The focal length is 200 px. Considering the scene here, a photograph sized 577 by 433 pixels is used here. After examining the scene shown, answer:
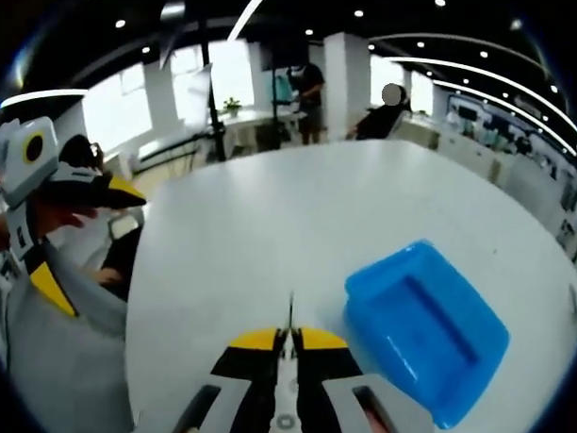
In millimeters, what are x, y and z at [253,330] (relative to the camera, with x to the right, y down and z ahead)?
(-37, 119, 181)

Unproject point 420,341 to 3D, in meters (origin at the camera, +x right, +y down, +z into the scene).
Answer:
(0.142, 0.130, 0.145)

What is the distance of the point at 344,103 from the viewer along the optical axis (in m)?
3.066

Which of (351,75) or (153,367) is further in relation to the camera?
(351,75)

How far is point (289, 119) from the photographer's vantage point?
1909 millimetres

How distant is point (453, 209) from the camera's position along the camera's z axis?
35.2cm

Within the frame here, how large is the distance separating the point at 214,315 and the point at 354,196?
0.338 metres

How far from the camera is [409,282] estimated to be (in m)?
0.207

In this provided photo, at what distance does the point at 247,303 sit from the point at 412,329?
0.191m

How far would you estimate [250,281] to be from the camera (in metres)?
0.238

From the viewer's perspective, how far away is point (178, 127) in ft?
10.062

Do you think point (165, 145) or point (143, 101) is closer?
point (165, 145)

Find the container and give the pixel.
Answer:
(425,329)

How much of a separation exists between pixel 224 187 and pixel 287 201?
17.6 centimetres

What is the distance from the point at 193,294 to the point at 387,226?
0.316 meters

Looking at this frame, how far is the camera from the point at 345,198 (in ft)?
1.293

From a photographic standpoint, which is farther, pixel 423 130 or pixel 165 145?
pixel 423 130

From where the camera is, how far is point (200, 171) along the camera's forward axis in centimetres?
59.1

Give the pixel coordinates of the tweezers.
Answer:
(290, 314)
